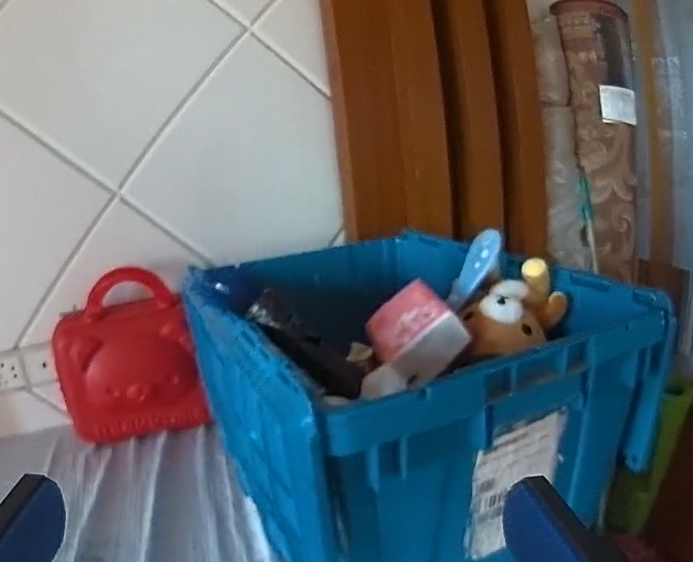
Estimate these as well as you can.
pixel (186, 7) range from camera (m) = 0.910
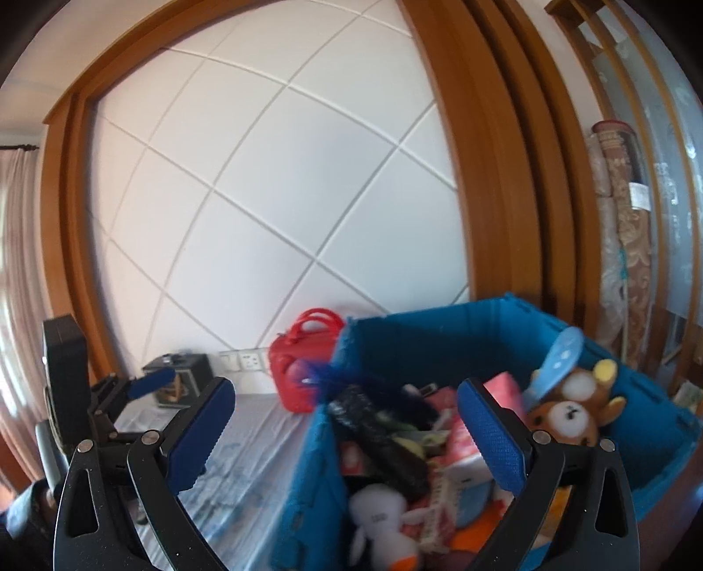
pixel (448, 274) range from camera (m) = 0.767
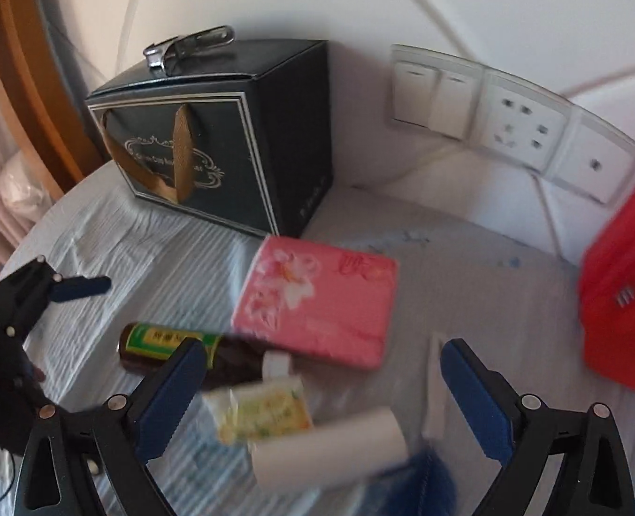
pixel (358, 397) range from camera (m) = 0.206
